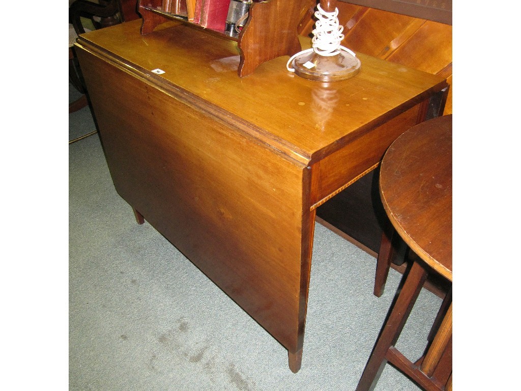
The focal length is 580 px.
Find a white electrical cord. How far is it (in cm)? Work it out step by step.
Pixel: (324, 36)
Edge pixels: (294, 71), (338, 8)
Apparent size = √((338 − 294)² + (71 − 8)²) = 77 px
Real size ≈ 21.8 cm
Depth = focal length × real size / apparent size = 580 × 21.8 / 77 = 164.2 cm
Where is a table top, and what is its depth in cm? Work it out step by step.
Pixel: (266, 87)
Edge pixels: (79, 43), (443, 87)
Apparent size = √((443 − 79)² + (87 − 43)²) = 367 px
Real size ≈ 103.7 cm
Depth = focal length × real size / apparent size = 580 × 103.7 / 367 = 163.9 cm
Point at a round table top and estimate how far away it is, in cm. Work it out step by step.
Pixel: (422, 191)
Edge pixels: (417, 126), (434, 269)
Apparent size = √((434 − 417)² + (269 − 126)²) = 144 px
Real size ≈ 34.3 cm
Depth = focal length × real size / apparent size = 580 × 34.3 / 144 = 138.2 cm
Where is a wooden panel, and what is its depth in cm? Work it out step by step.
Pixel: (209, 193)
Edge pixels: (80, 51), (305, 312)
Apparent size = √((305 − 80)² + (312 − 51)²) = 345 px
Real size ≈ 103.7 cm
Depth = focal length × real size / apparent size = 580 × 103.7 / 345 = 174.3 cm
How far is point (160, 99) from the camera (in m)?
1.707
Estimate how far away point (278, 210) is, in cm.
149.1
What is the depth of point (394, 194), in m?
1.355
